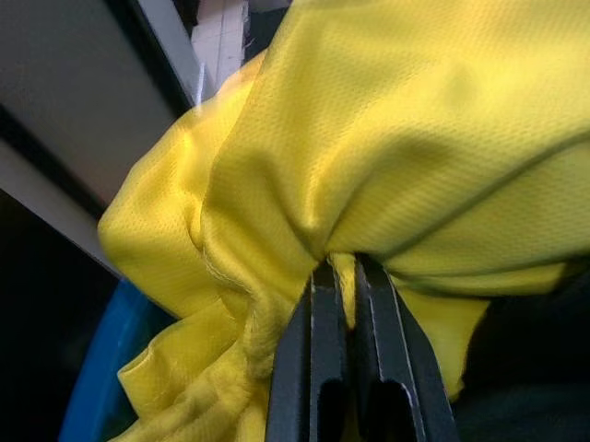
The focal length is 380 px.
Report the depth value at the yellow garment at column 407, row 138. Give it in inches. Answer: 3.0
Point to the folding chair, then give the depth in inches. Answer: Not in this picture.
